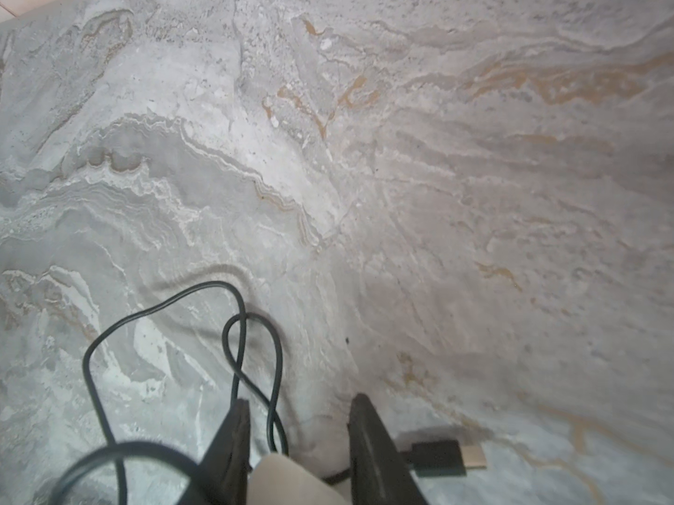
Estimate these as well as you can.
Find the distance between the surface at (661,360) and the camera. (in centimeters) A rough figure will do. 11 centimeters
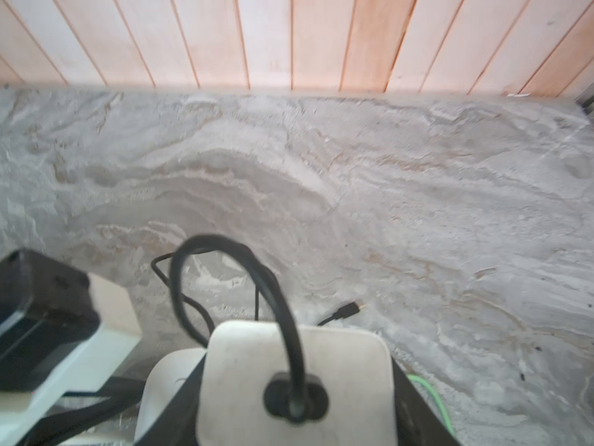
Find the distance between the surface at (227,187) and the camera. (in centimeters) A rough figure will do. 28 centimeters
